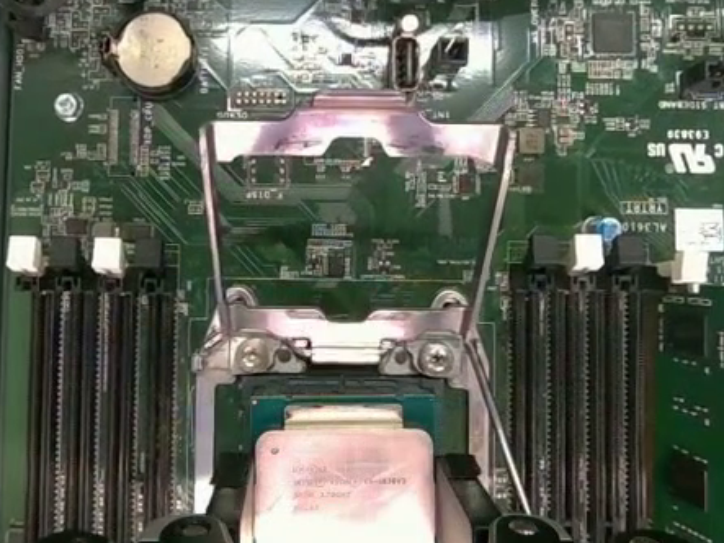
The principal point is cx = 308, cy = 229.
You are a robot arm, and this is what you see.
Q1. Determine the vector, in cm, from the camera's origin to the chip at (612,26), with components along x forward, y left, z up.
A1. [17.4, -8.2, 5.5]

